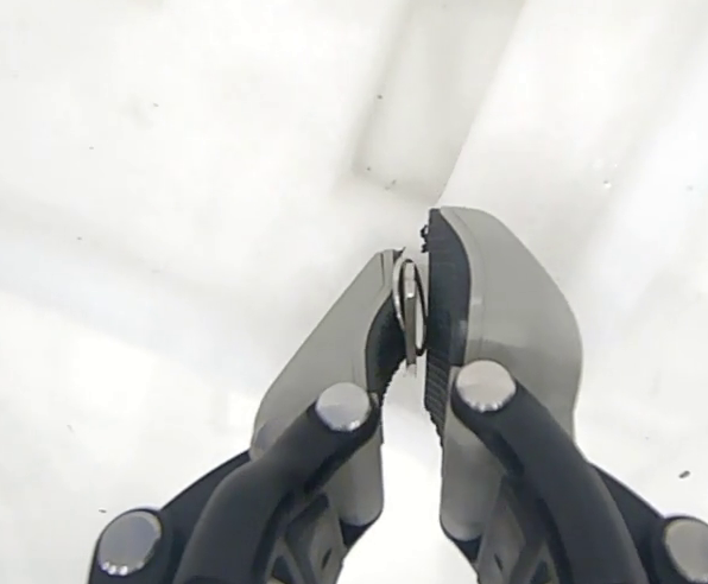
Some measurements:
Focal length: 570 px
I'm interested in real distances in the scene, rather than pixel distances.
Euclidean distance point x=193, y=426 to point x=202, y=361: 0.03 meters.
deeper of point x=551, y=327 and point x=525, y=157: Point x=525, y=157.
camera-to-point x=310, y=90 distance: 0.14 meters.
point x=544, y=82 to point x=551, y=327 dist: 0.06 meters.
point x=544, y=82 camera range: 0.13 meters.
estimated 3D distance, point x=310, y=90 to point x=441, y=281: 0.06 meters.
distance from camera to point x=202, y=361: 0.21 meters.
